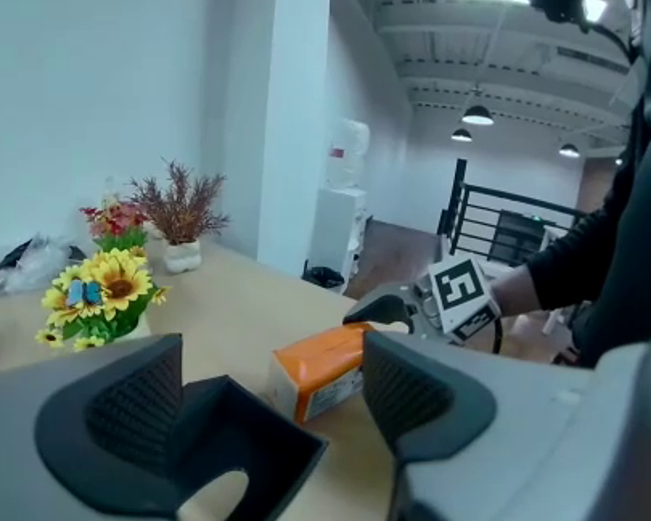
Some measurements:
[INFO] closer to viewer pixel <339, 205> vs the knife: Not in frame.
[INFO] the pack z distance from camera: 29.4 cm.
